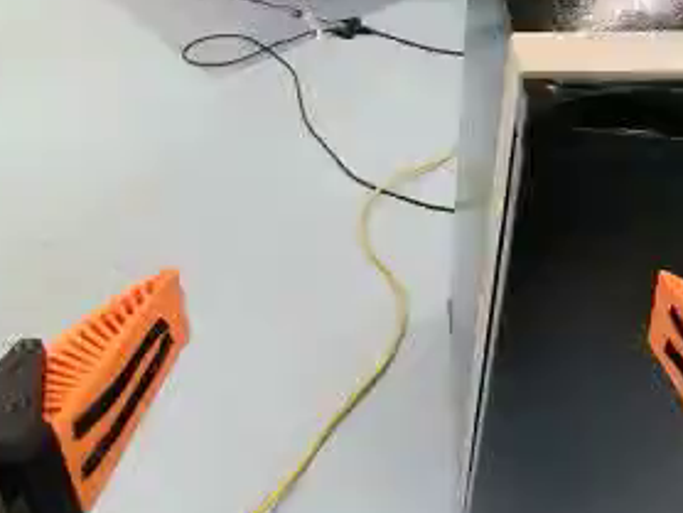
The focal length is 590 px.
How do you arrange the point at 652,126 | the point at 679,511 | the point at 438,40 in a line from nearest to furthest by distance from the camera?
the point at 652,126, the point at 679,511, the point at 438,40

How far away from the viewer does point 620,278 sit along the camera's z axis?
16.65 inches

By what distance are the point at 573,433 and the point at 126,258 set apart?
40.42 inches

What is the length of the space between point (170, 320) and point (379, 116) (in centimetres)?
148.1

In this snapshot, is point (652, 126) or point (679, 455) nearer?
point (652, 126)

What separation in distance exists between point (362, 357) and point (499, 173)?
2.406ft

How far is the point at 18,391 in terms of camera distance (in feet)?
0.463

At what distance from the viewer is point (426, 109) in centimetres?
160.4

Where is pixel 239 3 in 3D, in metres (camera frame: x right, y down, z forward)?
(-0.381, -0.943, 2.133)

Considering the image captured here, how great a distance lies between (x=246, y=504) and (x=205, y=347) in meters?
0.301

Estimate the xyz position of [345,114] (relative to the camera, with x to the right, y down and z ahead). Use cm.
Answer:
(1.1, -40.1, 162.1)

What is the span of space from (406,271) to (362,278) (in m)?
0.093

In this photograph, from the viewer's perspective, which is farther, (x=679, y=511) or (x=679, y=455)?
(x=679, y=511)

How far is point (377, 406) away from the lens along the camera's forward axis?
1.057 meters

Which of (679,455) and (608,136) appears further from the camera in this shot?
(679,455)

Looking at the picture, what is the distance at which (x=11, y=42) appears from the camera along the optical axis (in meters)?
2.070

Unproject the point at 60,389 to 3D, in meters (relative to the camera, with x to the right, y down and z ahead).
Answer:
(-0.059, 0.027, 0.141)

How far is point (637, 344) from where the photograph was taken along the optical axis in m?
0.486

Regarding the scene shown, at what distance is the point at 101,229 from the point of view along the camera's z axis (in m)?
1.417

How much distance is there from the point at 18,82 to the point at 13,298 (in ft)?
2.990

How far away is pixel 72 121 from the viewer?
5.626 feet

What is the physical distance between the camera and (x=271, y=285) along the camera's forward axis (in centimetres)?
125.2

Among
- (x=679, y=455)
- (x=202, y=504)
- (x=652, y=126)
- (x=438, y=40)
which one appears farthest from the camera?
(x=438, y=40)
